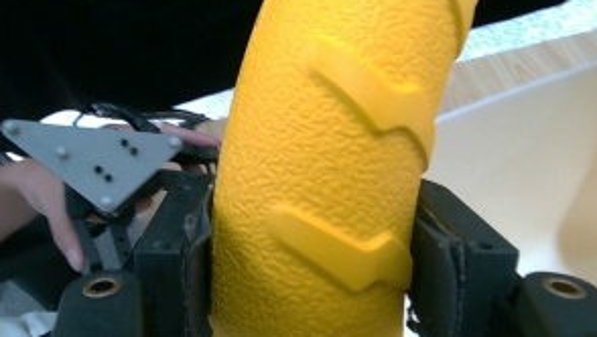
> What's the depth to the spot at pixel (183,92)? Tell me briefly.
1306 millimetres or so.
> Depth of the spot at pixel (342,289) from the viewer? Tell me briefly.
77 millimetres.
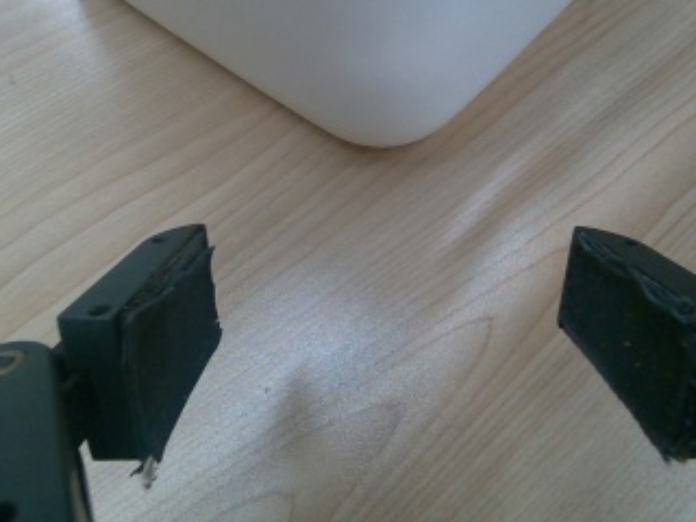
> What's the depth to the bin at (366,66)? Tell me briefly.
134 millimetres or so.
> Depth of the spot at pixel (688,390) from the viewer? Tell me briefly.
71 millimetres.
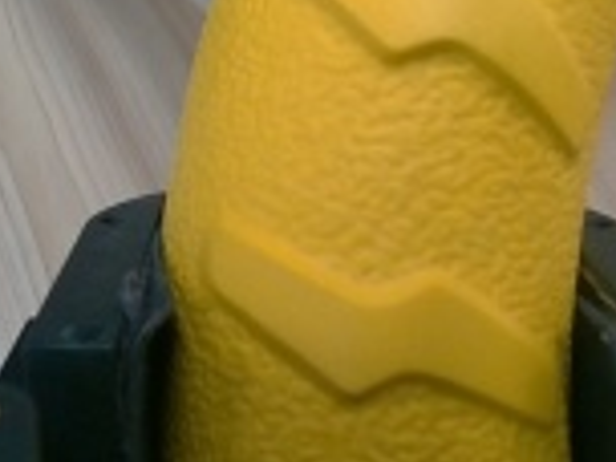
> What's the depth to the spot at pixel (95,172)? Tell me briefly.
266 millimetres or so.
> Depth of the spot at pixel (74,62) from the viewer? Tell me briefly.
286 millimetres.
